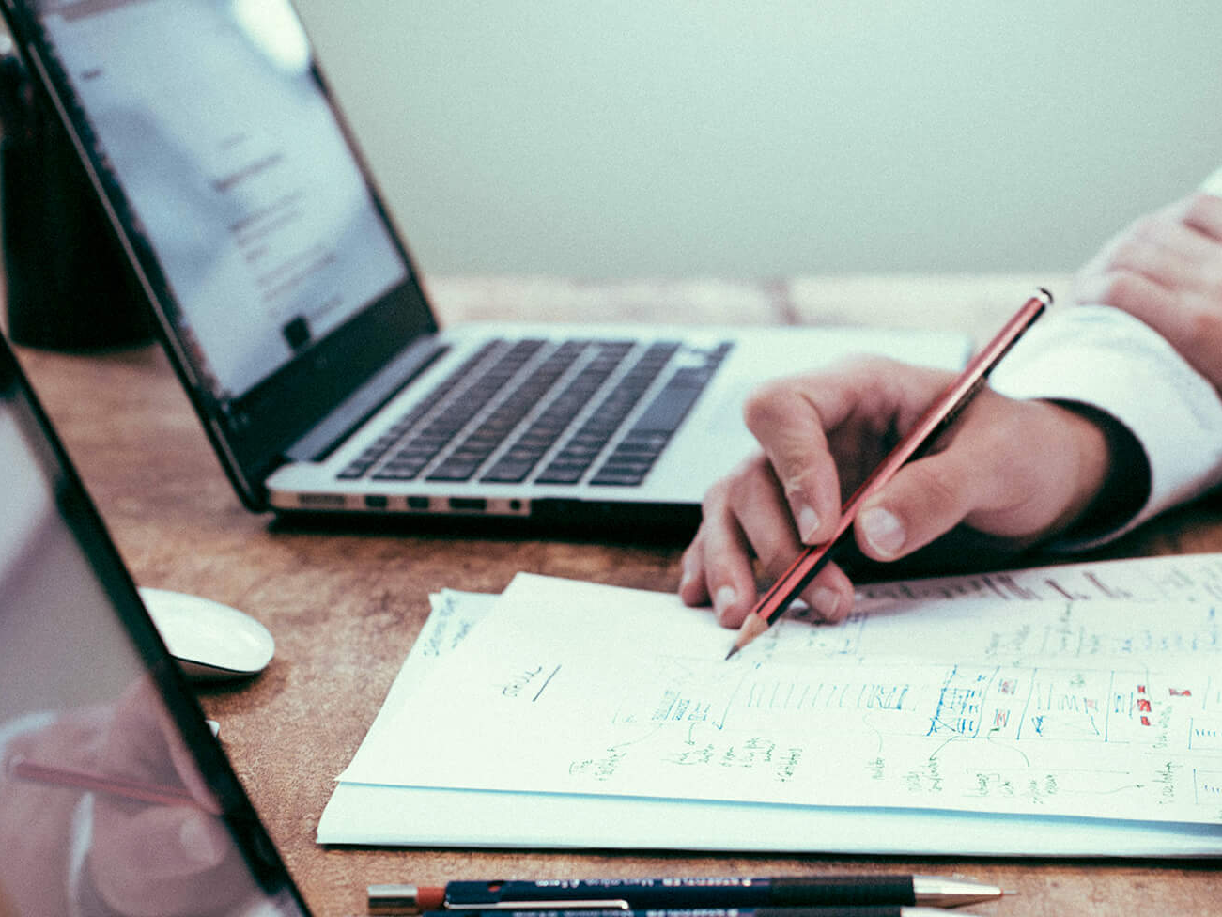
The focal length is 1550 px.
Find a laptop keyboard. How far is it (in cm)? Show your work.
Location: (545, 414)
Edge pixels: (342, 469), (729, 351)
Span in pixels = sqrt((729 - 342)**2 + (469 - 351)**2) = 405 px
Real span ~ 15.0 cm
Depth = focal length * real span / span in pixels = 1550 * 15.0 / 405 = 57.4 cm
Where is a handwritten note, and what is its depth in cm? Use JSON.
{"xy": [923, 696], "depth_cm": 39.8}
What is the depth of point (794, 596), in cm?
44.1
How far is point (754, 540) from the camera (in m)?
0.452
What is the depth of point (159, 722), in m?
0.298
